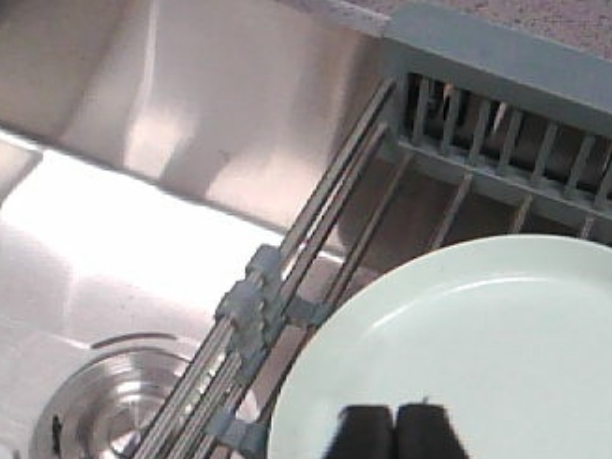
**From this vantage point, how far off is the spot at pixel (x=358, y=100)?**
0.517 m

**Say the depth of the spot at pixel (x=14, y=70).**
0.636 m

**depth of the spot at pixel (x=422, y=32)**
0.468 m

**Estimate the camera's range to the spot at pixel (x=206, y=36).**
0.540 m

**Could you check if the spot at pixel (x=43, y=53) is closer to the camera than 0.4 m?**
No

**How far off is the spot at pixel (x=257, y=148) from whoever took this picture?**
0.583 m

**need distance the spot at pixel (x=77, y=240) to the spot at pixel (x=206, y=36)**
0.174 m

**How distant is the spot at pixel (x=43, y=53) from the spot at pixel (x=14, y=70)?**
0.036 m

